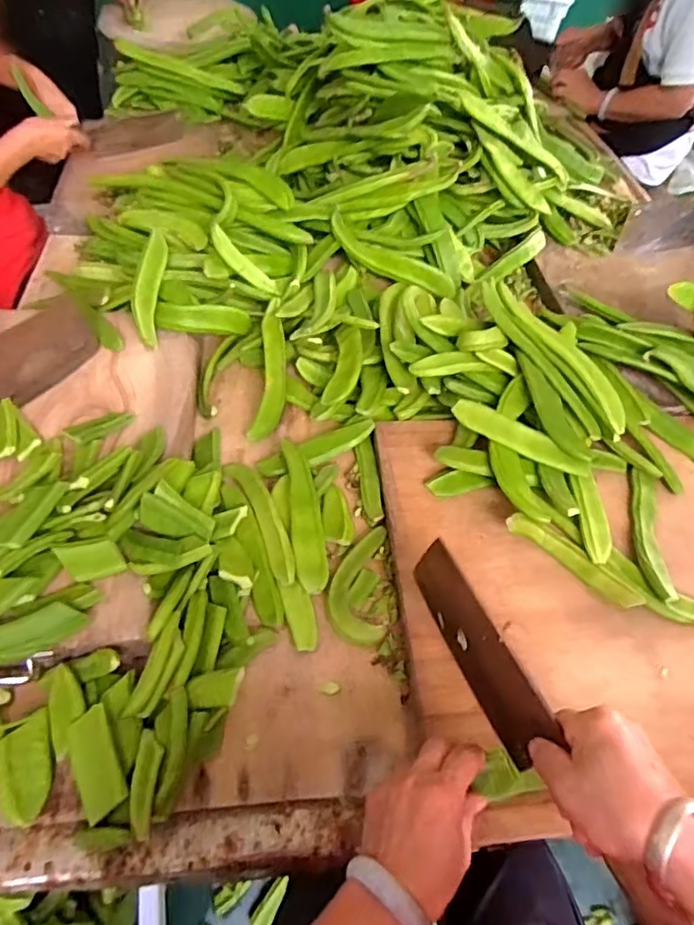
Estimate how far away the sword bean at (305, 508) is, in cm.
60.1
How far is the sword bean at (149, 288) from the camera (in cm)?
72.3
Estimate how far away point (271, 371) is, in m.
0.71
